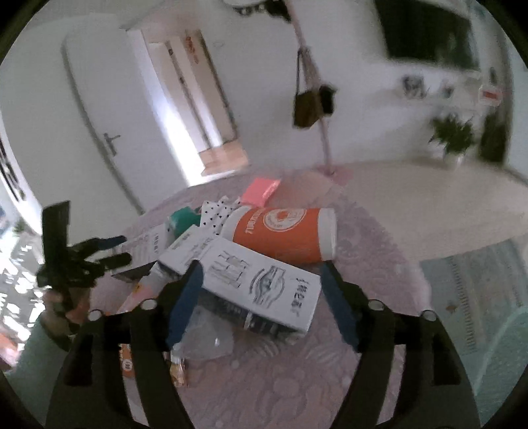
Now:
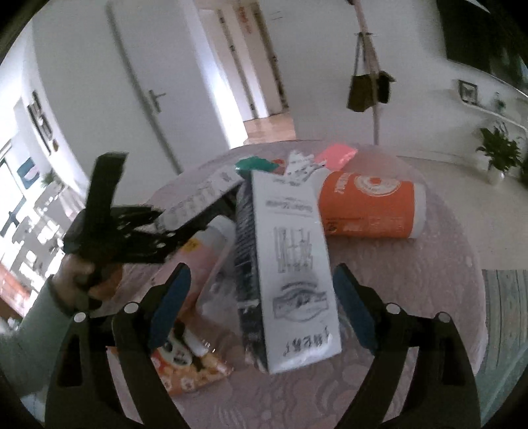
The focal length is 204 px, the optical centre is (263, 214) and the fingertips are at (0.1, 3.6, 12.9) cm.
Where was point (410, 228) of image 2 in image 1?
[318, 254]
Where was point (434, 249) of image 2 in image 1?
[356, 265]
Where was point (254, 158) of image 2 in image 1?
[184, 207]
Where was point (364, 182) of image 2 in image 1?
[271, 219]
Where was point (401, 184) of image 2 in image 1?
[306, 214]
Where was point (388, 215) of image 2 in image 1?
[294, 246]
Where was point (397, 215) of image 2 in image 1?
[303, 244]
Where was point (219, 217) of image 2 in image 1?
[156, 265]
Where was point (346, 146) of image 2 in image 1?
[269, 178]
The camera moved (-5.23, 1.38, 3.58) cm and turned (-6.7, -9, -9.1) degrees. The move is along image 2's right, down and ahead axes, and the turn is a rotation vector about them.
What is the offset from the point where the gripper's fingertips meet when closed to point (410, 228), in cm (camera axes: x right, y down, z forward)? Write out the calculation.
Same point in image 1: (318, 254)
Lens distortion: too large to triangulate
Estimated depth ≈ 14.5 cm
Right of the camera ≈ 12.9 cm
Down from the camera ≈ 1.2 cm
Offset = (right, down, depth) - fingertips = (12.9, 1.2, 14.5) - (0.1, 3.6, 12.9) = (12.8, -2.4, 1.6) cm
Between the fingers? no
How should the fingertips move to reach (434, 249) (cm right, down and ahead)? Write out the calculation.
Same point in image 1: (356, 265)
Lens distortion: too large to triangulate
Estimated depth ≈ 14.7 cm
Right of the camera ≈ 16.9 cm
Down from the camera ≈ 3.4 cm
Offset = (right, down, depth) - fingertips = (16.9, 3.4, 14.7) - (0.1, 3.6, 12.9) = (16.8, -0.2, 1.8) cm
Between the fingers? no
